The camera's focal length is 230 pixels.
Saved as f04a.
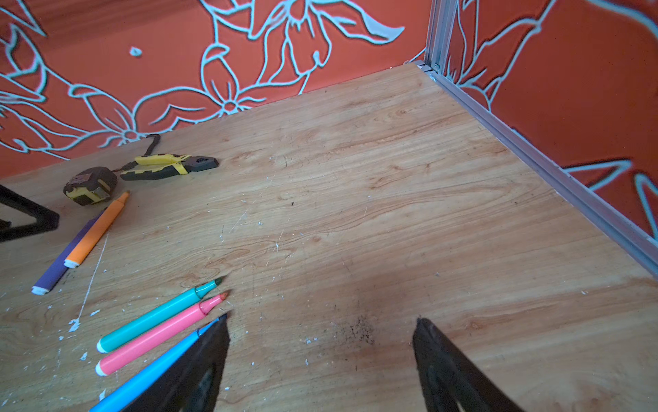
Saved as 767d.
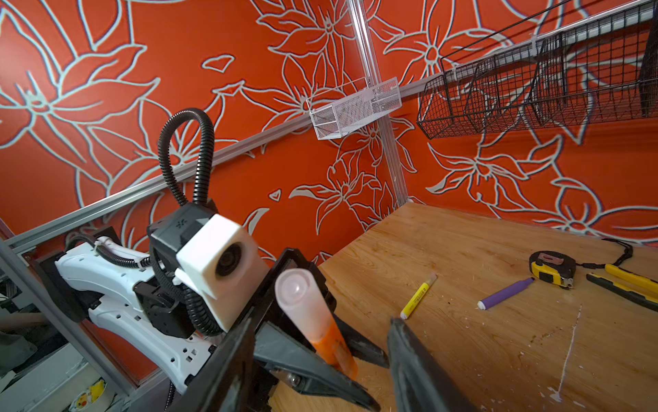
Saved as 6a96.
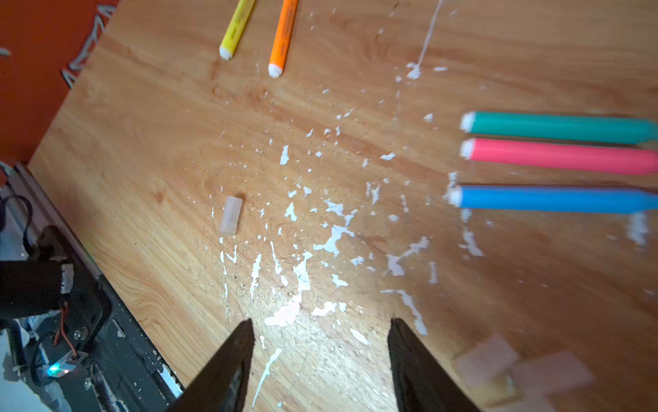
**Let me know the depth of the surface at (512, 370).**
14.3 cm

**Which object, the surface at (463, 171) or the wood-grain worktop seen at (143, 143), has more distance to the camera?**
The wood-grain worktop seen at (143, 143)

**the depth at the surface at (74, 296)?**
28.8 cm

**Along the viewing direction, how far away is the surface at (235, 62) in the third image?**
28.9 cm

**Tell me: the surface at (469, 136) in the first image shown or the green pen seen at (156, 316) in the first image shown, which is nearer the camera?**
The green pen seen at (156, 316) in the first image shown

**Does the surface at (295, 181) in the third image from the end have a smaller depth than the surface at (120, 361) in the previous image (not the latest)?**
Yes

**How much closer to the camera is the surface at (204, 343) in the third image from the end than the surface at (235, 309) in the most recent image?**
14.2 cm

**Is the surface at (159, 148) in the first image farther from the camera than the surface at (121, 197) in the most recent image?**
Yes

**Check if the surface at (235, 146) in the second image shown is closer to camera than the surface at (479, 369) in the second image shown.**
No

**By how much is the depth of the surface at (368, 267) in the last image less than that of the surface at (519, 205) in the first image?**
5.6 cm

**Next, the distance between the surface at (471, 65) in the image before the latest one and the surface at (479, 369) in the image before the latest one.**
58.7 cm

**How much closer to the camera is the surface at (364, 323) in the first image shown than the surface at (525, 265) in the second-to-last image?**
28.9 cm

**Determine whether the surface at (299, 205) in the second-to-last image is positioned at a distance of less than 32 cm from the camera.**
No

